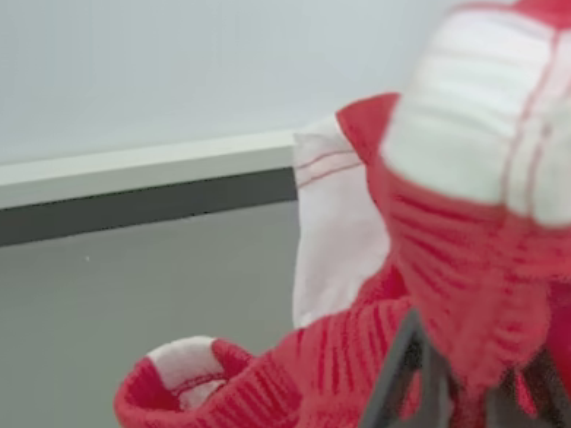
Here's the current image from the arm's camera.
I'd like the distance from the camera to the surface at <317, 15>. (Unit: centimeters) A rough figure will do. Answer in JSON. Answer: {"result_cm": 46}
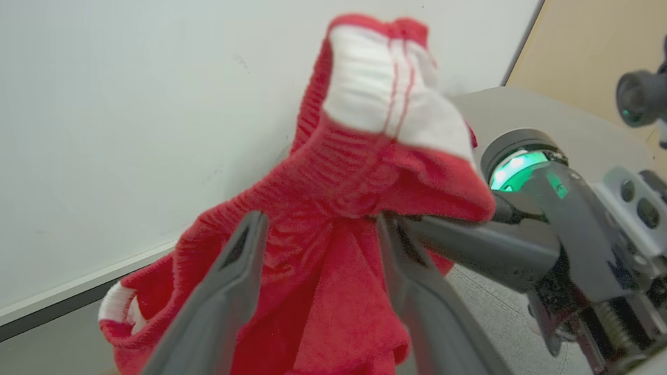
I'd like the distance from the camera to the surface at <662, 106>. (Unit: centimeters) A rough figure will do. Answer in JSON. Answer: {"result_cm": 11}
